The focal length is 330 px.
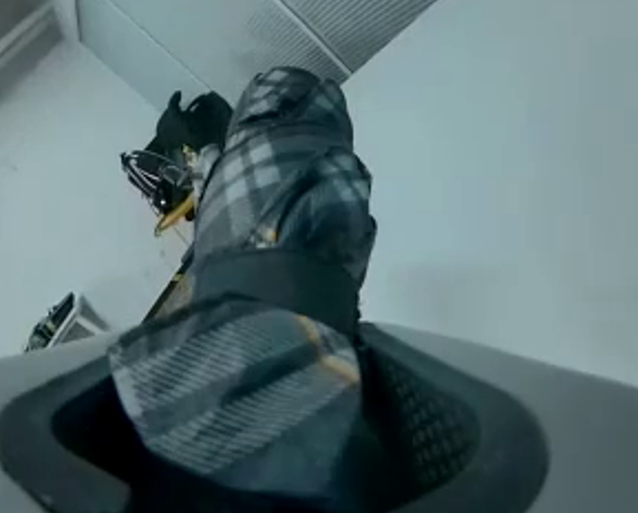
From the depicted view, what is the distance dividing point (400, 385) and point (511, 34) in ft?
1.70

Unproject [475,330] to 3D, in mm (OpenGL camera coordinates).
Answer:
(116, -59, -253)

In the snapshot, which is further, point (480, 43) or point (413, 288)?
point (480, 43)

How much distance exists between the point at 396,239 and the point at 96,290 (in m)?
2.86

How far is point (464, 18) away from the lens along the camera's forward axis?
498 millimetres

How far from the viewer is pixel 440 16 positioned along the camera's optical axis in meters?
0.58

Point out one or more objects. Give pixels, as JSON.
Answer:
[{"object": "folded grey plaid umbrella", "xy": [268, 242]}]

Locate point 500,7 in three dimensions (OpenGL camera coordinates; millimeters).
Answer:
(323, 385, -428)

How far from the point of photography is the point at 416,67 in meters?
0.55

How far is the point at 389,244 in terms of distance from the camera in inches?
14.78

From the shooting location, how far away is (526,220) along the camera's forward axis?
0.26m

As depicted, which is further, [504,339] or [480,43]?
[480,43]

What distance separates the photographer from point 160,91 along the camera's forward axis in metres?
2.14

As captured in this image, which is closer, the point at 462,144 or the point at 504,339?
the point at 504,339

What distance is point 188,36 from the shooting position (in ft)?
4.74

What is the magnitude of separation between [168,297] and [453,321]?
2.90 metres

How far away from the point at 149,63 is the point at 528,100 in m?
2.36

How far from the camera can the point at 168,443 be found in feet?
0.24
